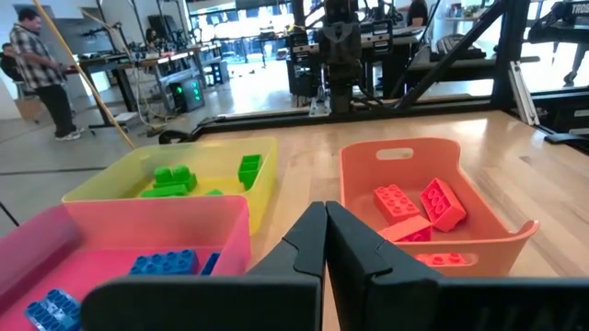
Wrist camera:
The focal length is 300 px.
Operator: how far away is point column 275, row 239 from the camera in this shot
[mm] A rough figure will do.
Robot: 356 mm
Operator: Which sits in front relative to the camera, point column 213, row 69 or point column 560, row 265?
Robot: Point column 560, row 265
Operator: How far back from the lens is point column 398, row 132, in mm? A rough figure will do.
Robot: 629 mm
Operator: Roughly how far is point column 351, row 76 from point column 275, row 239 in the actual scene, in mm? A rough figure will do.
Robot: 467 mm
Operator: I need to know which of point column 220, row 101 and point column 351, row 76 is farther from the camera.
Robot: Point column 220, row 101
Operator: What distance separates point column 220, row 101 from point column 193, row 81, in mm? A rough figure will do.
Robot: 608 mm
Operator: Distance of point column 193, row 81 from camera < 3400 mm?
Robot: No
